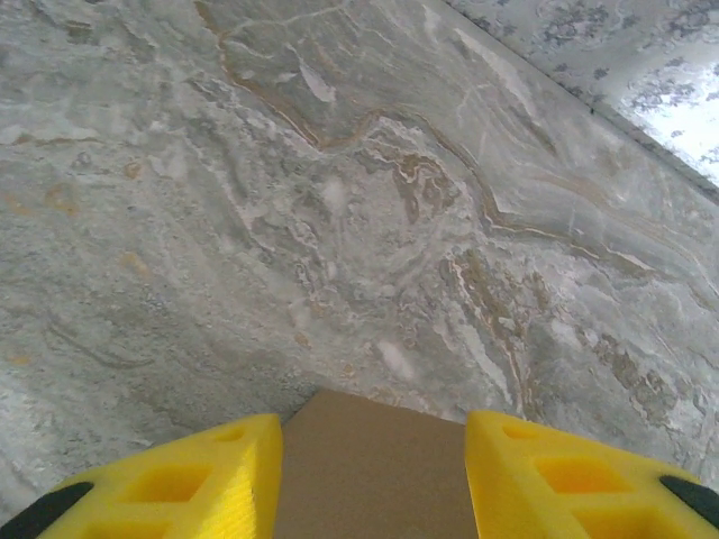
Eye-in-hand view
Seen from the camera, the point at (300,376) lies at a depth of 25.1cm.
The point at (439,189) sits 30.9cm from the camera.
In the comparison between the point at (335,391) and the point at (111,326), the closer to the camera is the point at (111,326).
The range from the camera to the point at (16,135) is 20.3cm.
